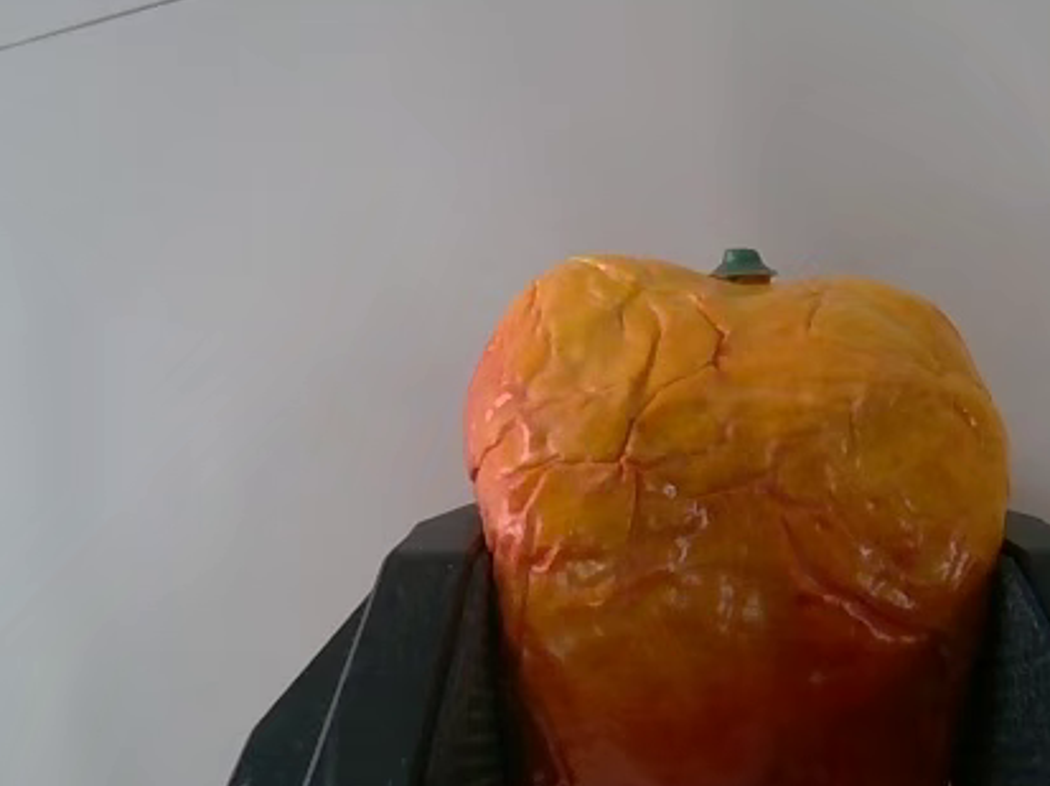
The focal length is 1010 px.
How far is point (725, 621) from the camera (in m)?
0.072
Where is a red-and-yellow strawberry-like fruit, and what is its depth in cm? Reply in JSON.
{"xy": [741, 479], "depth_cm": 7.4}
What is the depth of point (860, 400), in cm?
7.6
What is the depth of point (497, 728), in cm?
8.0
